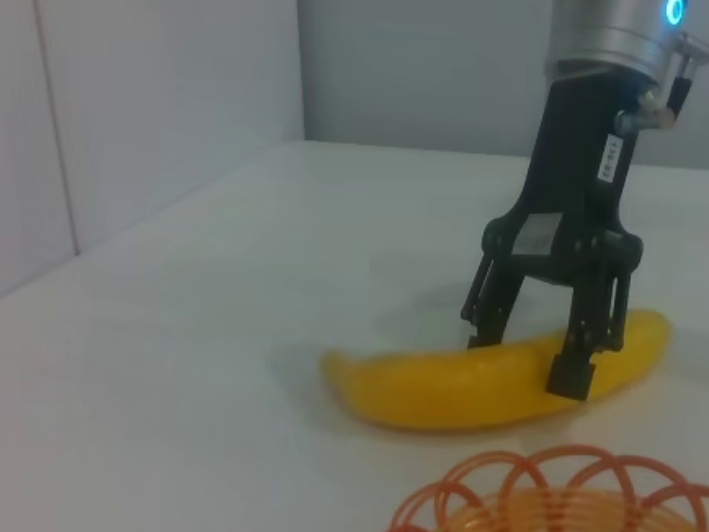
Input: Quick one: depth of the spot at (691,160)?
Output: Approx. 89.1 centimeters.
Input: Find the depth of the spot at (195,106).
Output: Approx. 82.1 centimeters.
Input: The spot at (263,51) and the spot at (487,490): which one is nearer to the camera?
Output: The spot at (487,490).
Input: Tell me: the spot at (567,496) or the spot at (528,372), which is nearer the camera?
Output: The spot at (567,496).
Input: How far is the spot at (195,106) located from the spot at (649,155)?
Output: Approx. 40.4 centimeters.
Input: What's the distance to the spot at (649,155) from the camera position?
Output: Approx. 90.3 centimeters.
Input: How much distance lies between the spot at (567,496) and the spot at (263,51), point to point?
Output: Approx. 65.1 centimeters.
